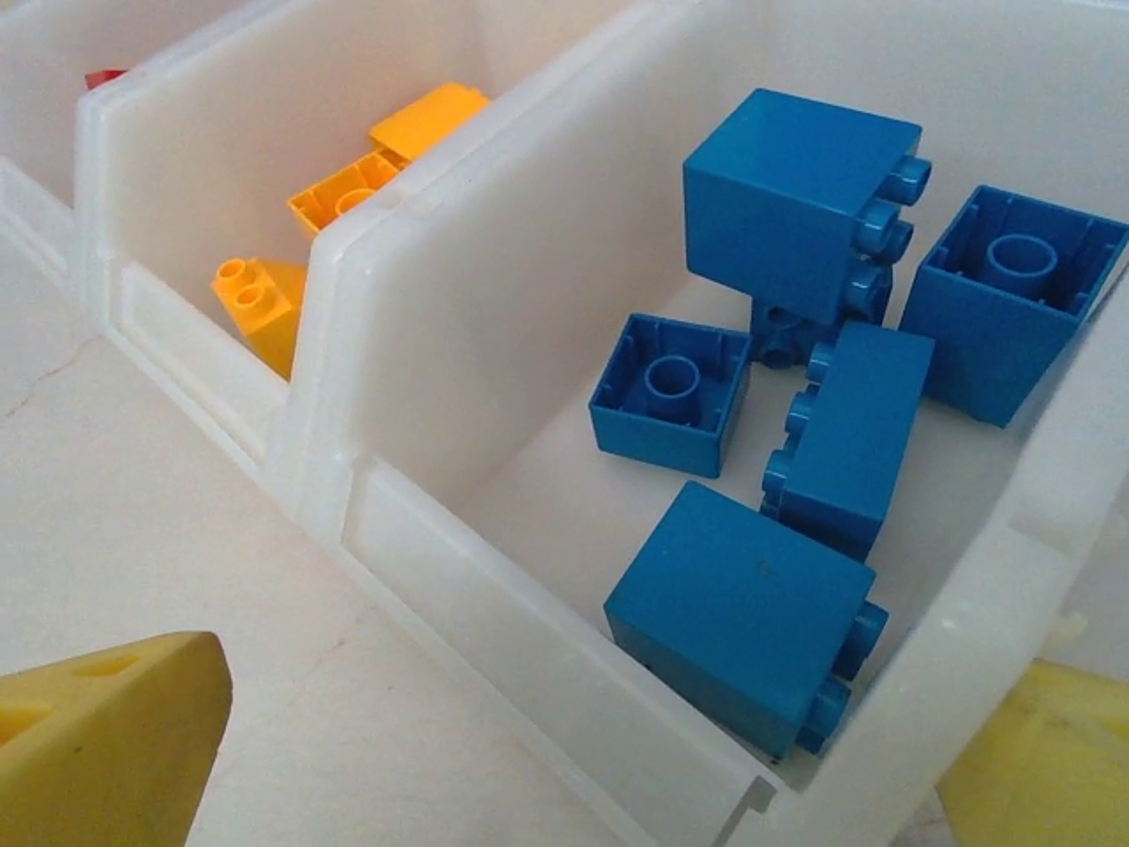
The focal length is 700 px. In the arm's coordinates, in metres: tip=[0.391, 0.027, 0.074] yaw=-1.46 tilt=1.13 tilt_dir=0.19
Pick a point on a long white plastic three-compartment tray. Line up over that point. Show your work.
Long white plastic three-compartment tray: at (424, 532)
Where the gripper would land: (586, 702)
Error right in the image ≈ -0.030 m
Error up in the image ≈ 0.030 m
Image right, in the arm's axes = (cos(yaw), sin(yaw)) = (cos(-1.46), sin(-1.46)) = (0.111, -0.994)
Image up, in the arm's axes = (-sin(yaw), cos(yaw)) = (0.994, 0.111)
Move = error right × image right + error up × image up = -0.030 × (0.111, -0.994) + 0.030 × (0.994, 0.111) = (0.026, 0.033) m
New position = tip + move = (0.391, 0.027) + (0.026, 0.033) = (0.417, 0.060) m
Distance to move = √(0.026² + 0.033²) = 0.042 m
Lined up already (within 0.02 m)? 0.042 ≥ 0.02, so no
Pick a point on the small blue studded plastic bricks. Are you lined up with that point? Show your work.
Small blue studded plastic bricks: at (759, 609)
Where the gripper would land: (586, 702)
Error right in the image ≈ 0.029 m
Error up in the image ≈ 0.016 m
Image right, in the arm's axes = (cos(yaw), sin(yaw)) = (cos(-1.46), sin(-1.46)) = (0.111, -0.994)
Image up, in the arm's axes = (-sin(yaw), cos(yaw)) = (0.994, 0.111)
Move = error right × image right + error up × image up = 0.029 × (0.111, -0.994) + 0.016 × (0.994, 0.111) = (0.019, -0.027) m
New position = tip + move = (0.391, 0.027) + (0.019, -0.027) = (0.410, 0.000) m
Distance to move = √(0.019² + (-0.027)²) = 0.033 m
Lined up (within 0.02 m)? 0.033 ≥ 0.02, so no
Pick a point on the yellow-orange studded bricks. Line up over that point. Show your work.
Yellow-orange studded bricks: at (336, 186)
Where the gripper would land: (586, 702)
Error right in the image ≈ -0.078 m
Error up in the image ≈ 0.162 m
Image right, in the arm's axes = (cos(yaw), sin(yaw)) = (cos(-1.46), sin(-1.46)) = (0.111, -0.994)
Image up, in the arm's axes = (-sin(yaw), cos(yaw)) = (0.994, 0.111)
Move = error right × image right + error up × image up = -0.078 × (0.111, -0.994) + 0.162 × (0.994, 0.111) = (0.152, 0.096) m
New position = tip + move = (0.391, 0.027) + (0.152, 0.096) = (0.543, 0.123) m
Distance to move = √(0.152² + 0.096²) = 0.180 m
Lined up already (within 0.02 m)? 0.180 ≥ 0.02, so no
